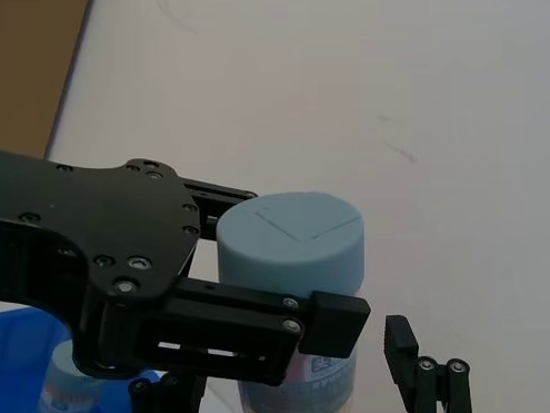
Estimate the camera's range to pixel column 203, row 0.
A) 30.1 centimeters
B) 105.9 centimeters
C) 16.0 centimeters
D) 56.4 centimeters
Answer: D)
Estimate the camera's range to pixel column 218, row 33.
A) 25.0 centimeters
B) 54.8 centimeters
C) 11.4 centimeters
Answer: B)
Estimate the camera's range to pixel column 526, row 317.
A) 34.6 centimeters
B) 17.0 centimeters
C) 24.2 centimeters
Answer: A)
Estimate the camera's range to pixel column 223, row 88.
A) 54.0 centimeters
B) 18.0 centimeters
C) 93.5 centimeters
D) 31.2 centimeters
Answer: A)
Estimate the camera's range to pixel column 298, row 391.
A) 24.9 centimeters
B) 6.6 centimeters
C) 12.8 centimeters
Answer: C)
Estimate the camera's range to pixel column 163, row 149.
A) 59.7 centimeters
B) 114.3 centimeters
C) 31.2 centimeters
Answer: A)
